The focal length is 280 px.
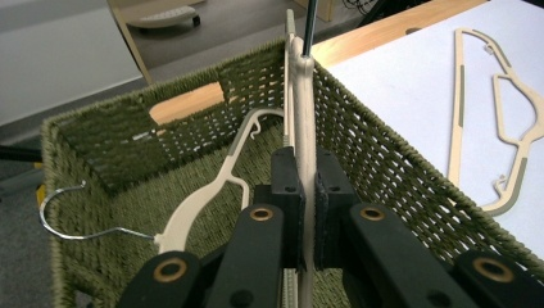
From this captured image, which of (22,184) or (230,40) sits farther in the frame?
(230,40)

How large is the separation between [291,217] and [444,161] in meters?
0.34

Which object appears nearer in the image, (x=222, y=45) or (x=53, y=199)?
(x=53, y=199)

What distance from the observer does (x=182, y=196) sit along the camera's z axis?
1.059ft

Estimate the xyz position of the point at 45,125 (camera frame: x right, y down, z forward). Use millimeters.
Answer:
(-198, -25, 241)

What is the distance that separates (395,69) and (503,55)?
0.19 metres

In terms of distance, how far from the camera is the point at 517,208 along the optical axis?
0.31 metres

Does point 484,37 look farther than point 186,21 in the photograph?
No

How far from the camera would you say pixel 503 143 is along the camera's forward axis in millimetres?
365

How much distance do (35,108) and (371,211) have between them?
1552mm

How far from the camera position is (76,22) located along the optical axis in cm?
107.0

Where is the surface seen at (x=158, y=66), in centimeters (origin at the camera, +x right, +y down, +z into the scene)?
(-62.6, -48.3, 152.3)

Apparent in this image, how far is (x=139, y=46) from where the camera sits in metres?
1.65

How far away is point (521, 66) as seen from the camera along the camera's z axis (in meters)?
0.46

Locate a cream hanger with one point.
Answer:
[304, 122]

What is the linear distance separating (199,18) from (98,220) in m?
1.79

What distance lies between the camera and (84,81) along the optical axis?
123.3cm

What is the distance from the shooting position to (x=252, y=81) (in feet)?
1.08
